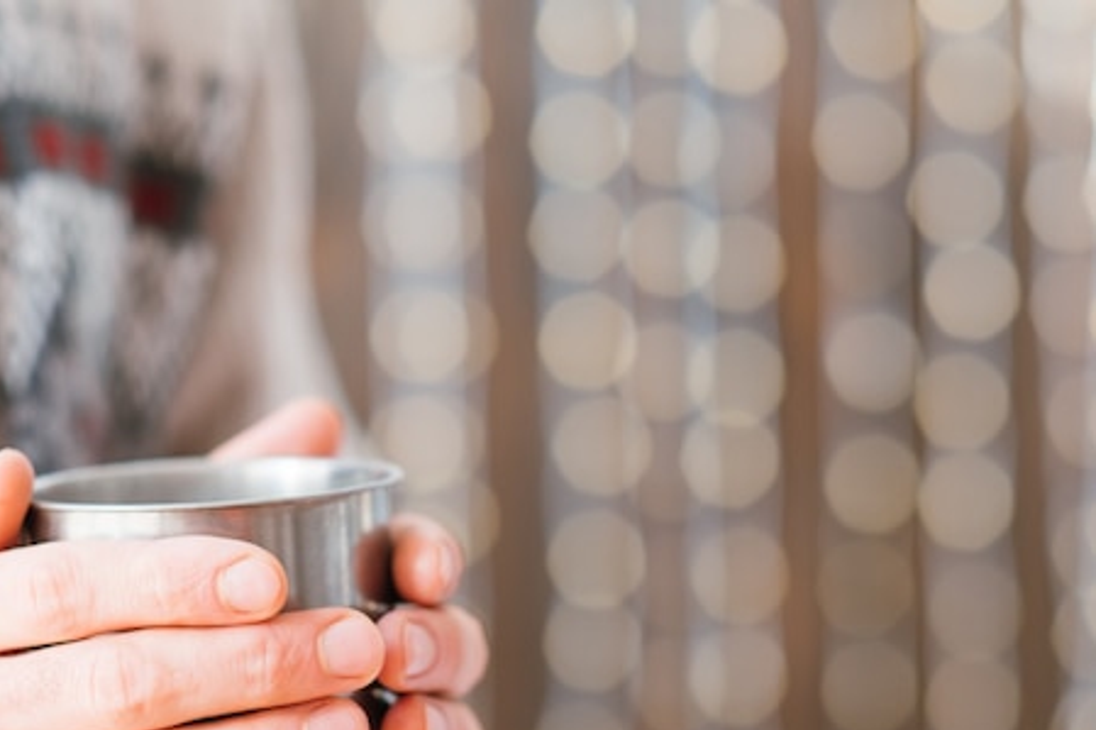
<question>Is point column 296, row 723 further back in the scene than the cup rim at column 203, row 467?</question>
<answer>No</answer>
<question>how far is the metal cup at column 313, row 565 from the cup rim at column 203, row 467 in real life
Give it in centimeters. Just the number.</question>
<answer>7</answer>
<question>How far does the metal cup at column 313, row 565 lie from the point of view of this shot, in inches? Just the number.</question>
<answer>19</answer>
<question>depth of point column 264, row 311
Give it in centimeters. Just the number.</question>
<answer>77</answer>
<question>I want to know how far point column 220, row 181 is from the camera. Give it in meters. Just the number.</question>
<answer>0.76</answer>
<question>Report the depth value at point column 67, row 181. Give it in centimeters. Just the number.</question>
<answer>69</answer>
